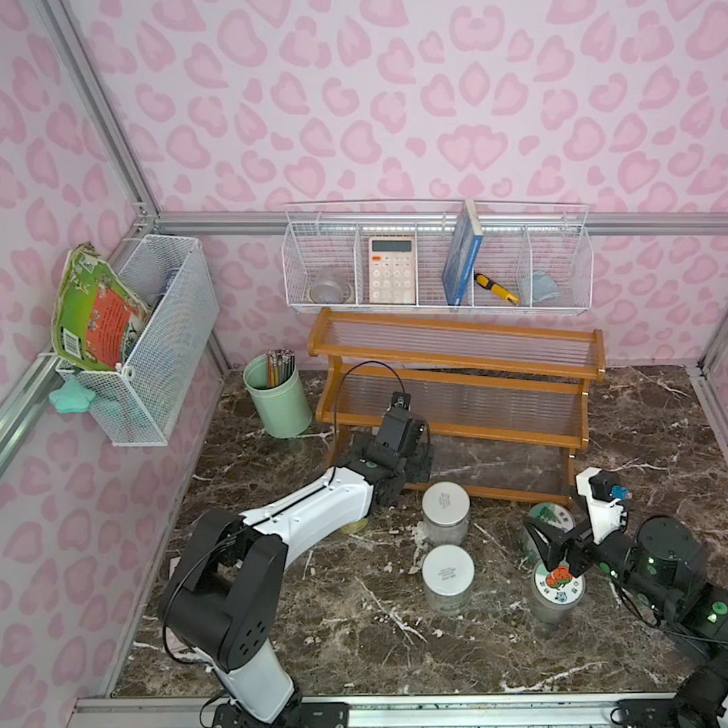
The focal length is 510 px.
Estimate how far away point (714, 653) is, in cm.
55.4
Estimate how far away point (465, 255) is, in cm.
88.1
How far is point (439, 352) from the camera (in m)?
0.91
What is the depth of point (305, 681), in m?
0.80
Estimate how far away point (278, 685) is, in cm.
62.7
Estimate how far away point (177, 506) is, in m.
1.05
